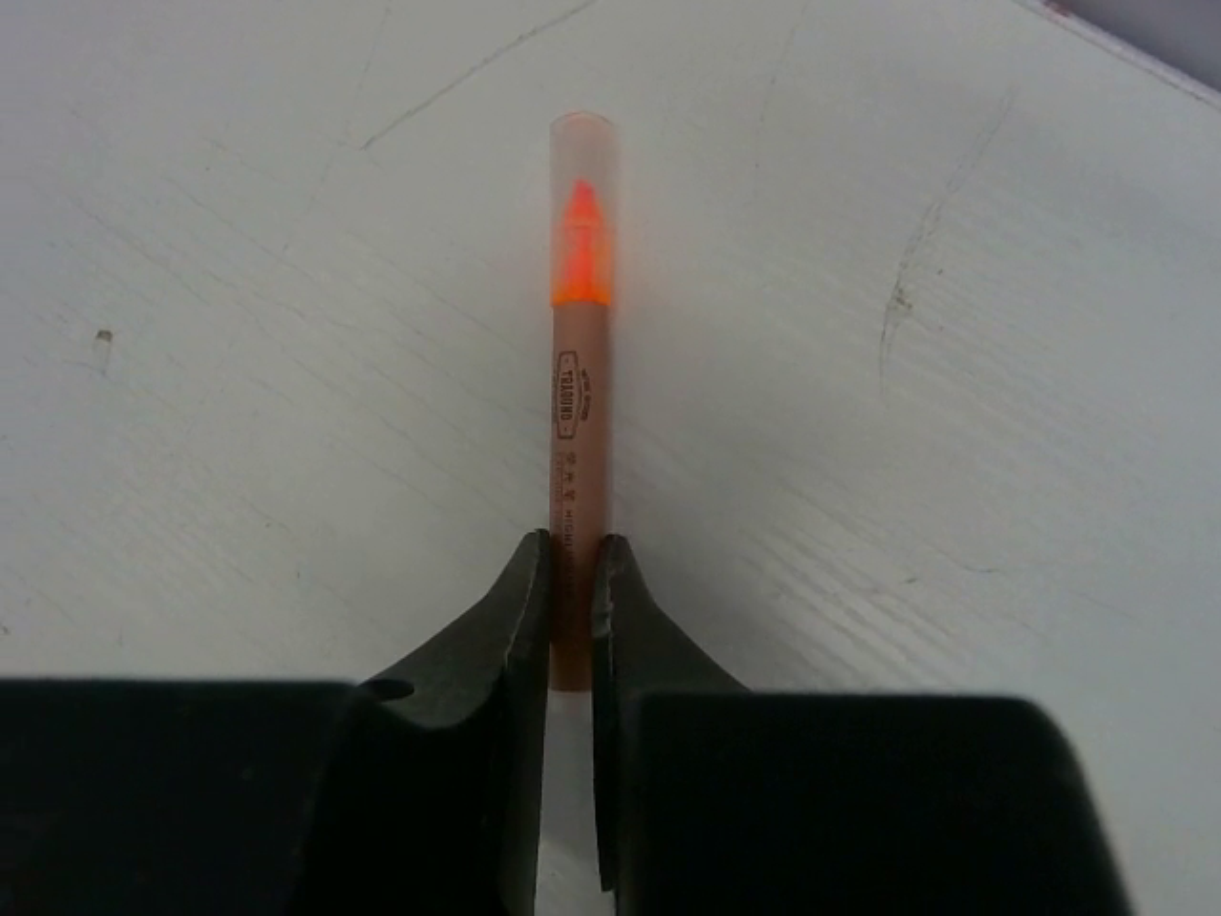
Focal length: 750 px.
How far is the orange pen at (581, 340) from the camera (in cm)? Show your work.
Real size: about 11.9 cm
Endpoints: (580, 689), (583, 113)
Size in pixels = sqrt((583 - 580)^2 + (689 - 113)^2) = 576 px
Depth = focal length * real size / size in pixels = 750 * 11.9 / 576 = 15.5 cm
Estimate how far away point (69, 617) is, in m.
0.16
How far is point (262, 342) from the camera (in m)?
0.16
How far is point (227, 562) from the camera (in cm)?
15.9
